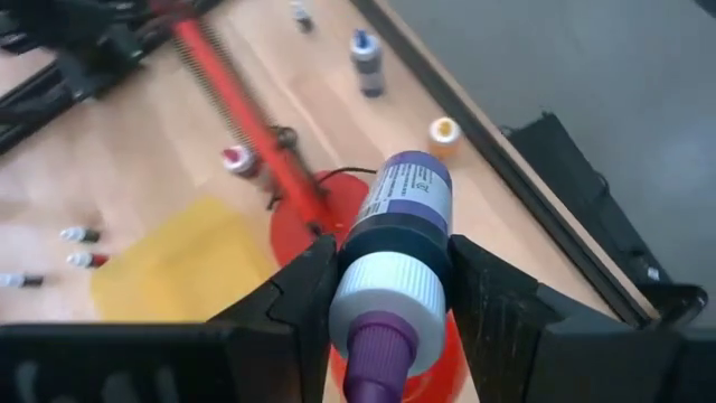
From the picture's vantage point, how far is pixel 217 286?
1.542 feet

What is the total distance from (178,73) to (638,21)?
1594mm

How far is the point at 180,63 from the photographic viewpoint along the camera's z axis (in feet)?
1.85

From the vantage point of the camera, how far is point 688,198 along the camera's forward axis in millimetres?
1157

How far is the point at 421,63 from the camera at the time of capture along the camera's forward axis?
0.48 m

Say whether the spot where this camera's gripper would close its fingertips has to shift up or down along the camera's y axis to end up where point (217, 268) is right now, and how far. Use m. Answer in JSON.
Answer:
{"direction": "down", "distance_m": 0.068}

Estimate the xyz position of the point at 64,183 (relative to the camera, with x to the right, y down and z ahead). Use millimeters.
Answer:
(-448, -29, 548)

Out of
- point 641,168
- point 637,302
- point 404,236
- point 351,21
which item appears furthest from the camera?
point 641,168

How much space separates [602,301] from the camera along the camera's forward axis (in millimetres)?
394

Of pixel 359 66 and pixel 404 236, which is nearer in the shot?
pixel 404 236

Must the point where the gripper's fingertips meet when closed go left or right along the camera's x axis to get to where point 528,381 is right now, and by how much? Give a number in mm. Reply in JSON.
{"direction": "right", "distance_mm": 20}

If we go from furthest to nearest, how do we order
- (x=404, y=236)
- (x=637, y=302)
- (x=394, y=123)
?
(x=394, y=123) → (x=637, y=302) → (x=404, y=236)

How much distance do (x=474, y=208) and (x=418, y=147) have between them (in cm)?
10.6

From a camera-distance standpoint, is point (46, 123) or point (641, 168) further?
point (641, 168)

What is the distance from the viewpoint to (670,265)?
1117mm

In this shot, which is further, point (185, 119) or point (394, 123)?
point (185, 119)

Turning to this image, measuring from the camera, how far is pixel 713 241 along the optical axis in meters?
1.12

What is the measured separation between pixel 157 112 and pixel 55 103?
0.17 meters

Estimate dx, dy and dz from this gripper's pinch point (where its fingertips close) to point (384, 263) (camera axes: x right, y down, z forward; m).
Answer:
(-0.004, -0.005, -0.030)

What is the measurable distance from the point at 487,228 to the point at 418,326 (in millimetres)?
387

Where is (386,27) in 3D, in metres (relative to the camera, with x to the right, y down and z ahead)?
(0.042, -0.246, 0.508)

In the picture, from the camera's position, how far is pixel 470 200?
44.4cm

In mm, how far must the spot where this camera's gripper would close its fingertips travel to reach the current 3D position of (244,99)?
211

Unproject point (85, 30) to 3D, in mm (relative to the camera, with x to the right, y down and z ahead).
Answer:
(-268, -170, 354)

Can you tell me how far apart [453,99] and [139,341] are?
475 mm

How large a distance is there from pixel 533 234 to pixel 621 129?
1.12 m

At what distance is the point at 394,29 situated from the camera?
50.1cm
